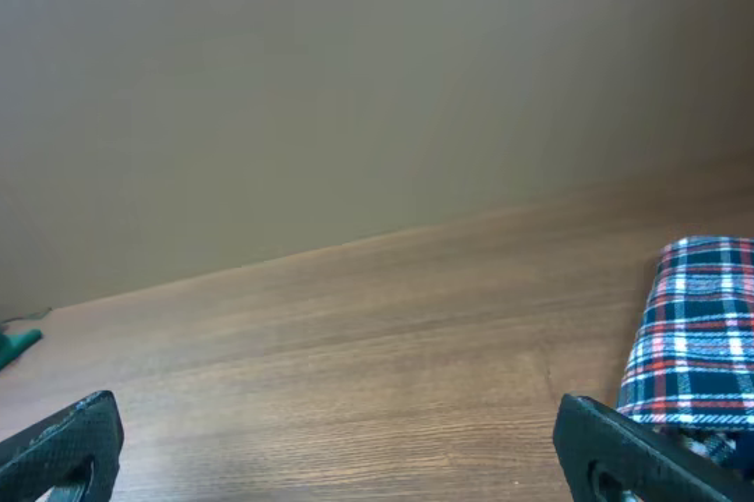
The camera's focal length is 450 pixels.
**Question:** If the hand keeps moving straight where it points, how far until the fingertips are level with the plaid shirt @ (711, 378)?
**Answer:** 127 millimetres

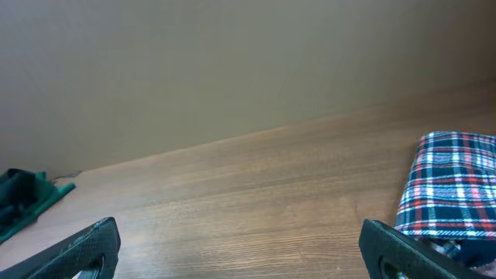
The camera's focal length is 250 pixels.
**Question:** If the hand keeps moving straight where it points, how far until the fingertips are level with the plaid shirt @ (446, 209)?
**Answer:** 128 millimetres

